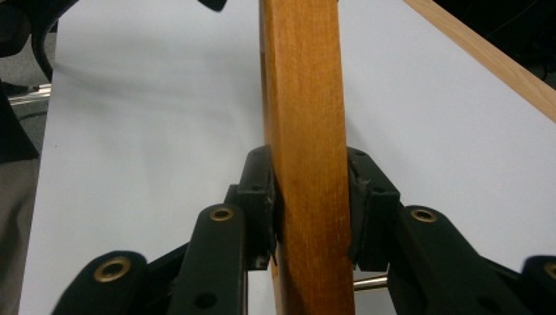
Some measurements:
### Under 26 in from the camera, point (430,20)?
yes

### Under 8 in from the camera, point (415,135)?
no

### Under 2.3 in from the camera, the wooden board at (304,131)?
no

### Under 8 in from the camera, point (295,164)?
yes

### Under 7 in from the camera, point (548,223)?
no

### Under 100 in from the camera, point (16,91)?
yes

